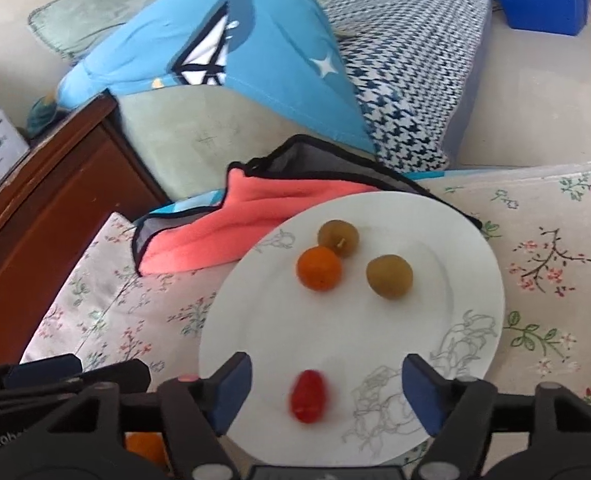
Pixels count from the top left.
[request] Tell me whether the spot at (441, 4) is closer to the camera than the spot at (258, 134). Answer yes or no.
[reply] no
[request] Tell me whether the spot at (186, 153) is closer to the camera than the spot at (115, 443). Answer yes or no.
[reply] no
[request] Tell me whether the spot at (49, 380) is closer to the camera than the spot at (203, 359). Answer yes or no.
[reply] yes
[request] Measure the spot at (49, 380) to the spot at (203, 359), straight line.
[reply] It comes to 0.110 m.
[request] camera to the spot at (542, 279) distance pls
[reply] Somewhere near 0.201 m.
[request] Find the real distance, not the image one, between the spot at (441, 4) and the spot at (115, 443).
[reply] 0.929 m or so.
